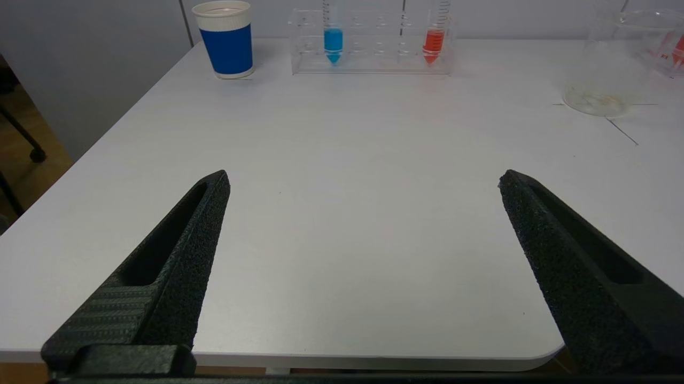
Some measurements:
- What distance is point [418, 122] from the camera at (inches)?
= 16.3
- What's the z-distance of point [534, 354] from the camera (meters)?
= 0.208
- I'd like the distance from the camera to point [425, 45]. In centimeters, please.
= 53.2
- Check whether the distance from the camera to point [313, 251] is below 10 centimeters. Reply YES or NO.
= NO
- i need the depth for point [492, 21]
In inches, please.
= 25.3
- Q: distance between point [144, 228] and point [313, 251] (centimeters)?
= 14.6
